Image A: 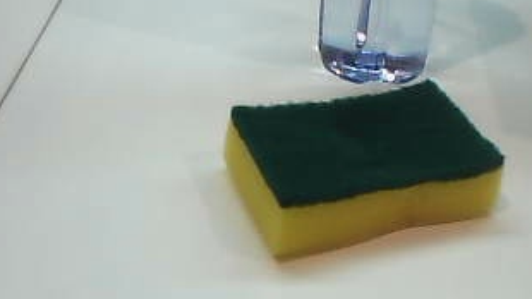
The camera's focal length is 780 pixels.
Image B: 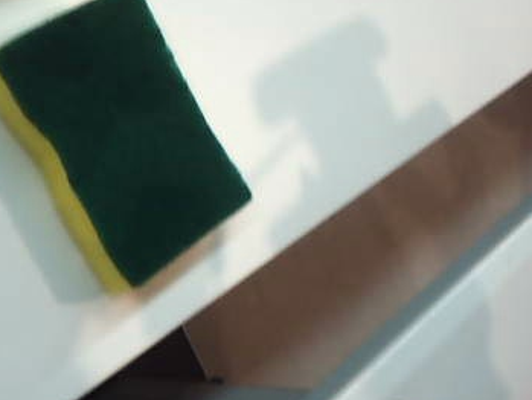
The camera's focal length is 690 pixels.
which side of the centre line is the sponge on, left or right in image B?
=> left
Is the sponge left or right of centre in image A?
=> right
